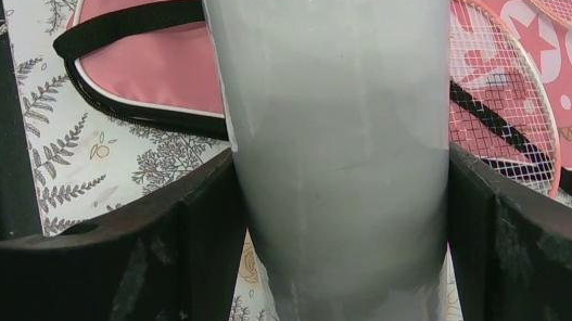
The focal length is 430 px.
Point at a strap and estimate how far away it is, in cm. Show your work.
Pixel: (106, 28)
Edge pixels: (123, 9), (131, 35)
Apparent span = sqrt((131 - 123)**2 + (35 - 9)**2) = 27 px
Real span ~ 1.7 cm
Distance from the camera = focal length * real span / apparent span = 430 * 1.7 / 27 = 27.1 cm
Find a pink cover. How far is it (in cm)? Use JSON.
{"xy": [164, 68], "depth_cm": 28.9}
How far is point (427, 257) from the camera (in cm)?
11.5
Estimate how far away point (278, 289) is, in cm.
11.6
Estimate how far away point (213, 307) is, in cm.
10.2
